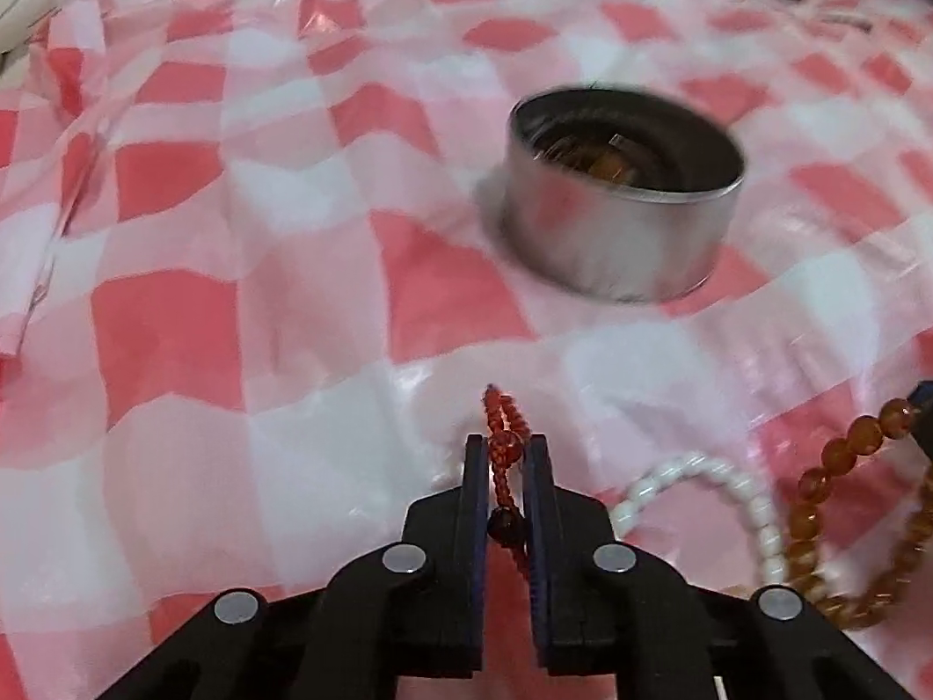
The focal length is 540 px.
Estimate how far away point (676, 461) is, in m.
0.151
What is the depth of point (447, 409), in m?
0.151
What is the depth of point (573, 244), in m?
0.192
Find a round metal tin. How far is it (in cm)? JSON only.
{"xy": [624, 201], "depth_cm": 17.2}
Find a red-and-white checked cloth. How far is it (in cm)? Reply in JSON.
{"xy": [236, 359], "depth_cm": 15.0}
